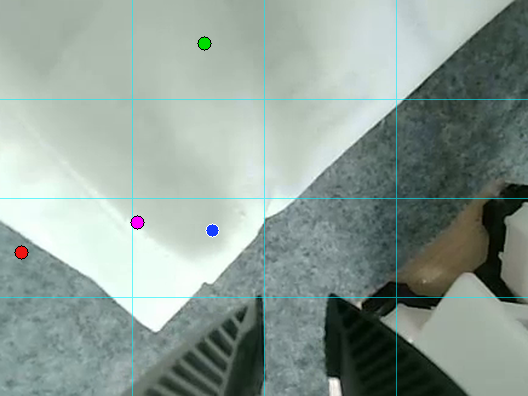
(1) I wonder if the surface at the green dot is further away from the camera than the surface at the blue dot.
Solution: no
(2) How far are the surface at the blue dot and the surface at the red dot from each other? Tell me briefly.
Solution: I'd say 4.8cm.
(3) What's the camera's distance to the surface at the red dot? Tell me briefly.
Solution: The depth is 14.3cm.
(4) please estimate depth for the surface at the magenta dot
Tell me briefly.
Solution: I'd estimate 14.6cm.
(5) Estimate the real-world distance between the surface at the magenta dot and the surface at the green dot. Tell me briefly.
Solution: Just about 4.9cm.
